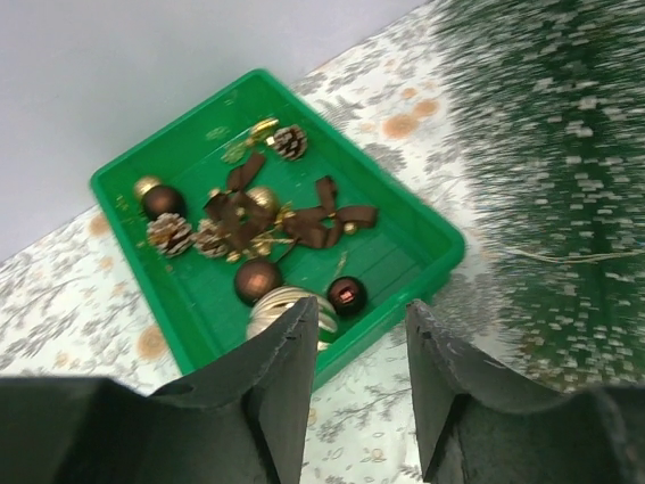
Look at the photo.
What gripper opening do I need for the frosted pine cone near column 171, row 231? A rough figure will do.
41 millimeters
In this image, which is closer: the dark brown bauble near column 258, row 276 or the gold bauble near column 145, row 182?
the dark brown bauble
